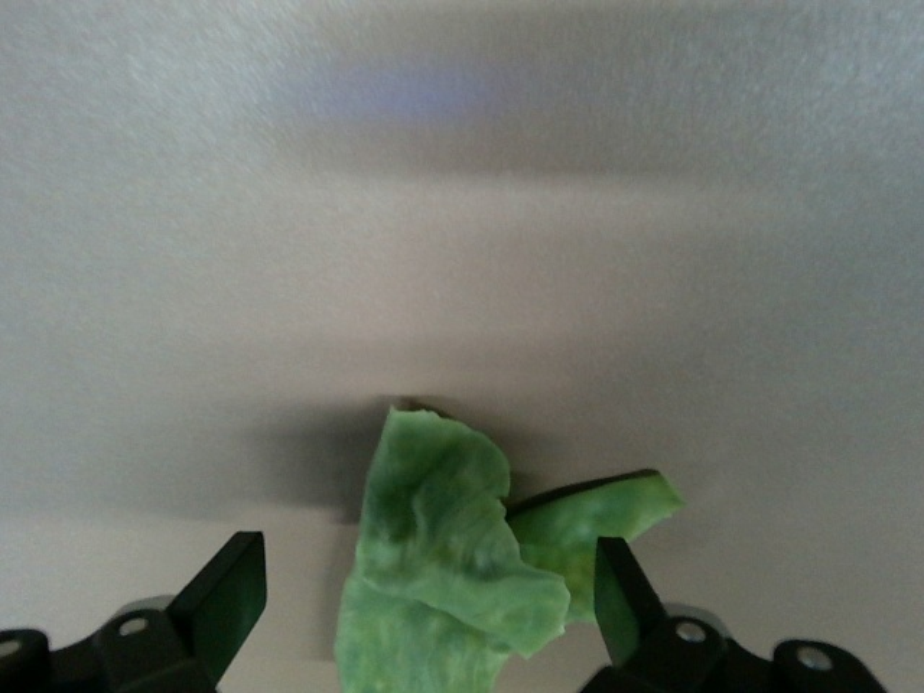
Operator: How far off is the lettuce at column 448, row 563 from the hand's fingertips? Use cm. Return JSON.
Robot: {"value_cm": 1.3}
